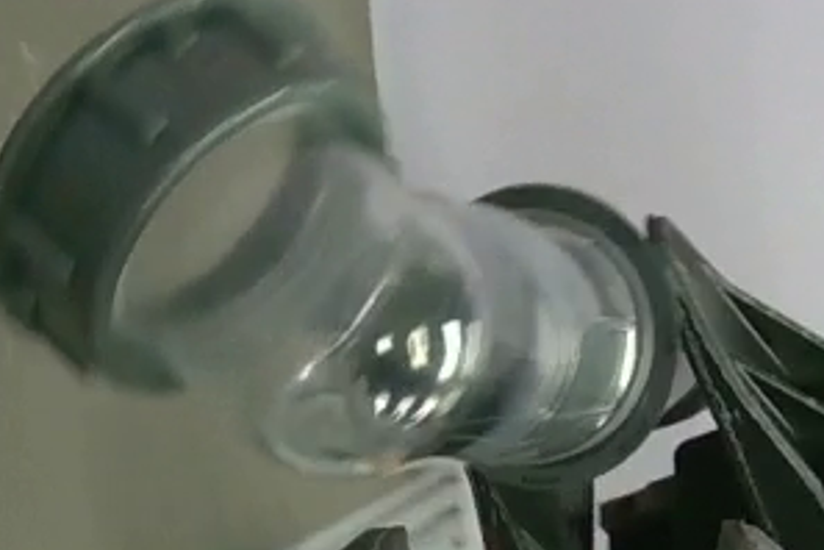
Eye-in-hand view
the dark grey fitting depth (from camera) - 0.156 m
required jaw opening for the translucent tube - 0.048 m
